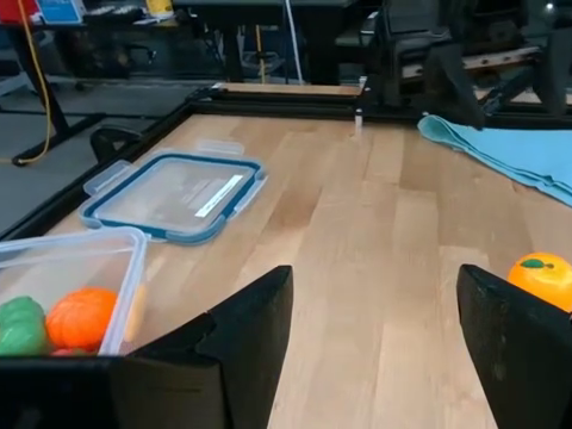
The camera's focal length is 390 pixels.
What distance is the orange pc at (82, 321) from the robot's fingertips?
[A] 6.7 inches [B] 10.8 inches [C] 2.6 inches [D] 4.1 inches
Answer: [B] 10.8 inches
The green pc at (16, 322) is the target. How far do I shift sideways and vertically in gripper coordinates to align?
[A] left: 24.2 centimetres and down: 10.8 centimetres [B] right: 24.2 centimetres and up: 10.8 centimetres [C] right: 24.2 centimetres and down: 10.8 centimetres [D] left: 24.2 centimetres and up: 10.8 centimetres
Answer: [A] left: 24.2 centimetres and down: 10.8 centimetres
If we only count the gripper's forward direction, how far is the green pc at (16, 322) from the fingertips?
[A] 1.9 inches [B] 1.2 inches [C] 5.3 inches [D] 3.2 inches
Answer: [C] 5.3 inches
